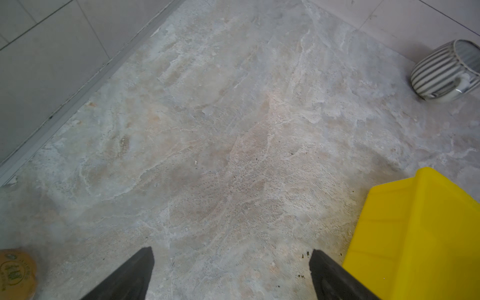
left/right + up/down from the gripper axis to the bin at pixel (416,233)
right 19.0 cm and down 6.3 cm

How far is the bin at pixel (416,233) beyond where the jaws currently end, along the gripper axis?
~5.9 cm

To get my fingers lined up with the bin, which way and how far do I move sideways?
right 19.0 cm

